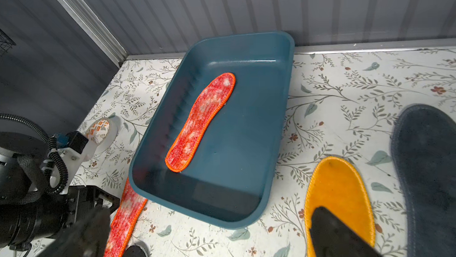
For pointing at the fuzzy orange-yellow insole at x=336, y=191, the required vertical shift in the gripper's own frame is down.
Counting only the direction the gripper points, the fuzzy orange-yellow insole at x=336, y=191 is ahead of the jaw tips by 5.8 inches.
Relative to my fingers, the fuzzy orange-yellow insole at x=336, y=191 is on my right.
